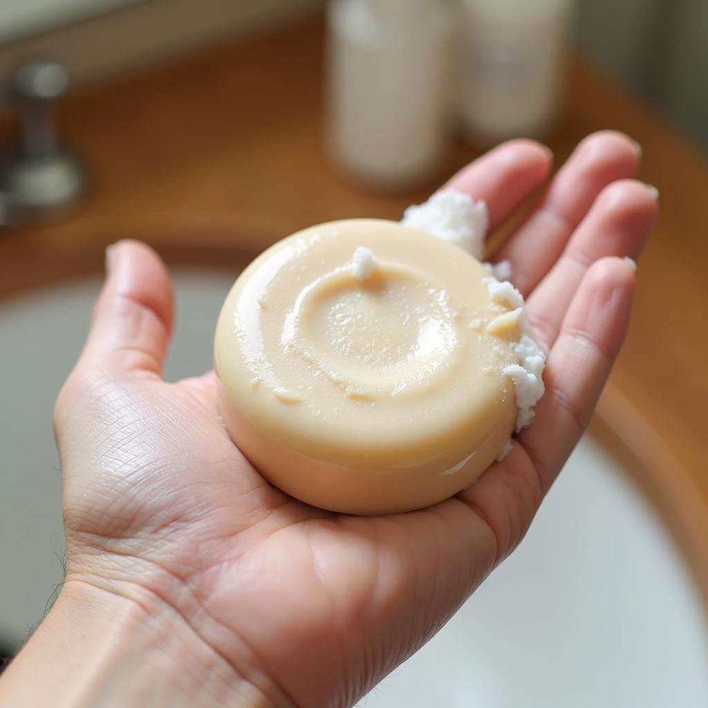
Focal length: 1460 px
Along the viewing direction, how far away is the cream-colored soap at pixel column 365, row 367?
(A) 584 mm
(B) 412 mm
B
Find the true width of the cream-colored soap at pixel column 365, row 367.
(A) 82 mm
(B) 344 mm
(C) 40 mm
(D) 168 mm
A
